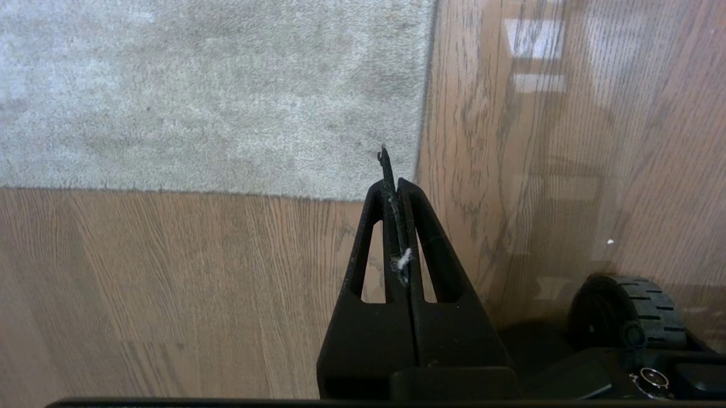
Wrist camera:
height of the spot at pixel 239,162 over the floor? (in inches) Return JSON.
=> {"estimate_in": 0.6}
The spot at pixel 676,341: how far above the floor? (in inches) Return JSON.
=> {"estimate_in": 5.2}
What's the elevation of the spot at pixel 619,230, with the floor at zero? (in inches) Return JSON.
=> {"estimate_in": 0.0}
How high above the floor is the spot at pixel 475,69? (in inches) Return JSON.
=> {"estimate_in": 0.0}
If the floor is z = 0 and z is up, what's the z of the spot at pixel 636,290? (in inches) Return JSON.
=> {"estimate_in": 3.2}
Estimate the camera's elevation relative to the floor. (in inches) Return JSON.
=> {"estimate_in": 18.3}
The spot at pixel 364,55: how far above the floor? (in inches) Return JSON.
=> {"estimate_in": 0.6}
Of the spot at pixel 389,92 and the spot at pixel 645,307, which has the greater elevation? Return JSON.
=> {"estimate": "spot at pixel 645,307"}
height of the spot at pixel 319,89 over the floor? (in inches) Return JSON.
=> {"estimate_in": 0.7}
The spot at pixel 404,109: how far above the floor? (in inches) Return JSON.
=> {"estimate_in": 0.6}
